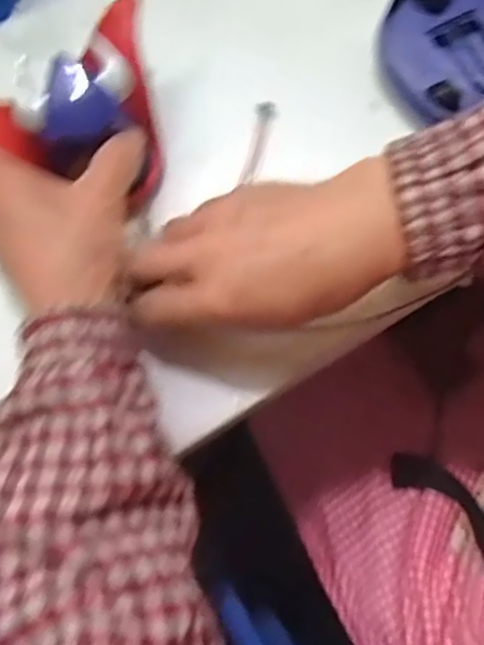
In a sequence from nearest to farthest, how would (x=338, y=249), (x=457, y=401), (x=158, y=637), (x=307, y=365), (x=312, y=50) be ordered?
(x=158, y=637)
(x=338, y=249)
(x=307, y=365)
(x=312, y=50)
(x=457, y=401)

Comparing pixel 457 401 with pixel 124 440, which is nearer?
pixel 124 440

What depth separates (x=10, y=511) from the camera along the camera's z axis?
267mm

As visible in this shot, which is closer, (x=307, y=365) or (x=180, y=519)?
(x=180, y=519)

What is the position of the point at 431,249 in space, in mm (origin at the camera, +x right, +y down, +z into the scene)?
(78, -31, 274)

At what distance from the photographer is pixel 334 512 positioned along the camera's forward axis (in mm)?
488

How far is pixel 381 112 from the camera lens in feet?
1.351

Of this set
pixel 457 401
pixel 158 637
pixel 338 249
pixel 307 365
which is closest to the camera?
pixel 158 637

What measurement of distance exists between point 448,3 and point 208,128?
6.80 inches

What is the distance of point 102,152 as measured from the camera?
34.5cm

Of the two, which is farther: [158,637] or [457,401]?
[457,401]

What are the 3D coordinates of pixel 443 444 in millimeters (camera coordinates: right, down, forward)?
(158, 93, 538)

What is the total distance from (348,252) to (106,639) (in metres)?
0.168

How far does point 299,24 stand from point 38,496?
334 millimetres

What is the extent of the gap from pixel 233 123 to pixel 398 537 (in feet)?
0.968

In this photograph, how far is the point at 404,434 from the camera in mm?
544

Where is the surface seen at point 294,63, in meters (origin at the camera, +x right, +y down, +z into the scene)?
(0.035, -0.171, 0.427)

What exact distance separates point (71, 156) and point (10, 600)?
0.680ft

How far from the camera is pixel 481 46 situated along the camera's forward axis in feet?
1.295

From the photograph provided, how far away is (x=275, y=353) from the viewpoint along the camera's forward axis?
367 millimetres

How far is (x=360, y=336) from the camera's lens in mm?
370

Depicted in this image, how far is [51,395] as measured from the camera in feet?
0.928

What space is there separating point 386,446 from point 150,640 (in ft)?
1.060
